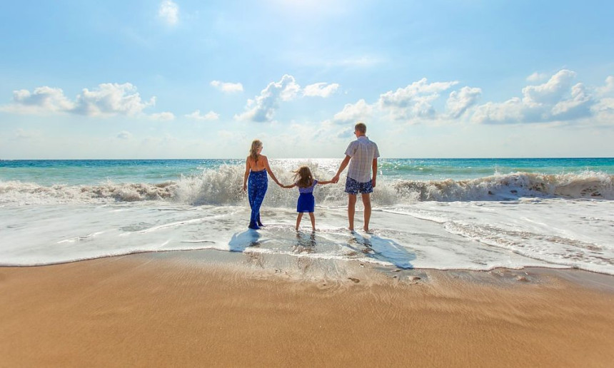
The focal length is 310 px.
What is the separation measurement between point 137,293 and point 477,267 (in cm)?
395

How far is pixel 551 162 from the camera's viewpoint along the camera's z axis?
56.1 metres

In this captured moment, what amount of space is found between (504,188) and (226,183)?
11.7 m

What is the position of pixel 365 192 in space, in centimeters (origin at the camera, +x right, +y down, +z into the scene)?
(114, 16, 617)

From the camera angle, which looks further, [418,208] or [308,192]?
[418,208]

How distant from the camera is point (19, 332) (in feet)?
7.85

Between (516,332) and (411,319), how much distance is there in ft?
2.57

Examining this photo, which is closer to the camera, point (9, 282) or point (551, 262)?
point (9, 282)

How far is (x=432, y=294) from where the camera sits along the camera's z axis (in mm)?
3152

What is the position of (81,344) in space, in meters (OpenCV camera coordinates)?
(-1.60, 1.14, 2.23)

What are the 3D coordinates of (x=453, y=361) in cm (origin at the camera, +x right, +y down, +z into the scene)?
(97, 118, 209)

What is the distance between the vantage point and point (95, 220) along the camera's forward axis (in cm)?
691

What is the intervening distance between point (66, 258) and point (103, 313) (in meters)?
2.15

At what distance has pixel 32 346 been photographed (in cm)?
221

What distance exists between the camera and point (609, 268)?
4.09 metres

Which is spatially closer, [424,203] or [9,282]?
[9,282]

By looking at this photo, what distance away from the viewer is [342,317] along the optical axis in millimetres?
2643

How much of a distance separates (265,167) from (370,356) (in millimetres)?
4887

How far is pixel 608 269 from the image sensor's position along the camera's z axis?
4039mm

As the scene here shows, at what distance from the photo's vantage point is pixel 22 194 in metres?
11.8

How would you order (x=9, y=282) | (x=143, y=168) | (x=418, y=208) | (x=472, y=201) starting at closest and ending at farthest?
(x=9, y=282)
(x=418, y=208)
(x=472, y=201)
(x=143, y=168)

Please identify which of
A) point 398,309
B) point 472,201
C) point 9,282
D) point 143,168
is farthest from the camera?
point 143,168

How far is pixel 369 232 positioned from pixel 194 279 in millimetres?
3594
